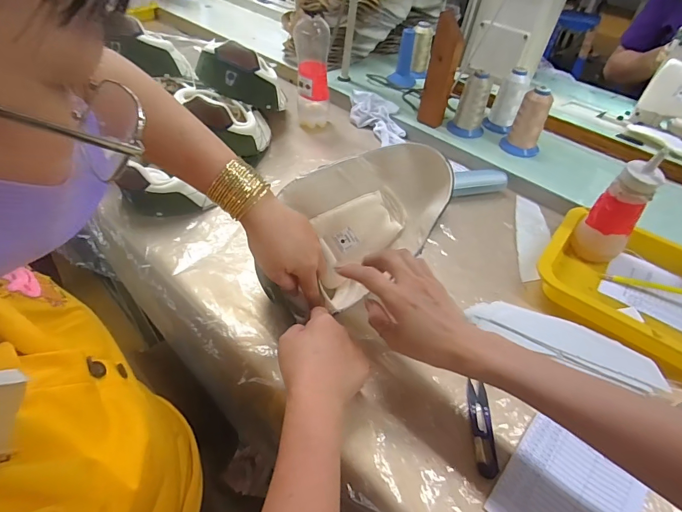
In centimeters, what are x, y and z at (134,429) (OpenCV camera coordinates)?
(-13.6, 11.4, 26.2)

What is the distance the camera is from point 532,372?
31.4 cm

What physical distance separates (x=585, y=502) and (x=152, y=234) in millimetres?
596

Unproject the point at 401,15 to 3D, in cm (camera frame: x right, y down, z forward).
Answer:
(14.7, -58.7, 96.7)

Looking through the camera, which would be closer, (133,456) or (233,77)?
(133,456)

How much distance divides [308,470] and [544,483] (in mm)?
228

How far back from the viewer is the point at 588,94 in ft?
3.080

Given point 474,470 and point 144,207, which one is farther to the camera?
point 144,207

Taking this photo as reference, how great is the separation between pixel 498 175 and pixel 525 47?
375mm

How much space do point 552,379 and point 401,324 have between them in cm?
12.6

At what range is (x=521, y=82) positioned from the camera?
72.7 cm

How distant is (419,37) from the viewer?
891mm

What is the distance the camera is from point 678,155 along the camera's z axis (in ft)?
2.283

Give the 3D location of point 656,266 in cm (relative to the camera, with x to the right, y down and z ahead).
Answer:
(43.8, 1.4, 55.2)

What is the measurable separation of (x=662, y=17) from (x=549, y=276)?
86.7 centimetres

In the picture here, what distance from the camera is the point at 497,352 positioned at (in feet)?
1.098

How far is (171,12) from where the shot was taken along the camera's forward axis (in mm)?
1261

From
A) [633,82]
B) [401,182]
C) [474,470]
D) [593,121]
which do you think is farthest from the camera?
[633,82]

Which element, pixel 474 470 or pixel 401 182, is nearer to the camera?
pixel 474 470

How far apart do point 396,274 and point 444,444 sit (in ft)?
0.566

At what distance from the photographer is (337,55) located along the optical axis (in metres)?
0.916

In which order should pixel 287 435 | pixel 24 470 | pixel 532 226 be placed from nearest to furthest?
pixel 24 470 → pixel 287 435 → pixel 532 226

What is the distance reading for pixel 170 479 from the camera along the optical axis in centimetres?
36.1
